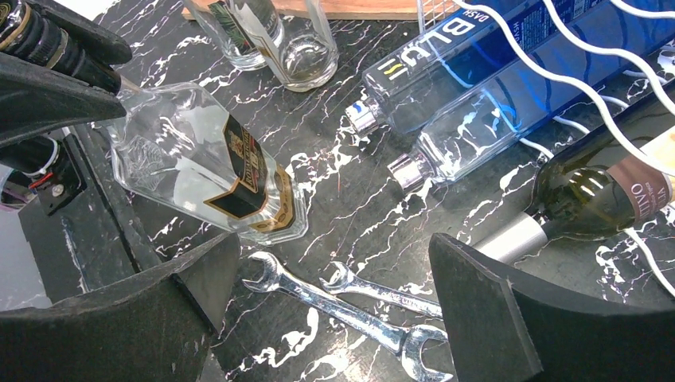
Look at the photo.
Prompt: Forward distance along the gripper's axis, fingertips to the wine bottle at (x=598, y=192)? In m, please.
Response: 0.075 metres.

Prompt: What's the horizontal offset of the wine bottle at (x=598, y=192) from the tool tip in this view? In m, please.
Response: 0.191 metres to the right.

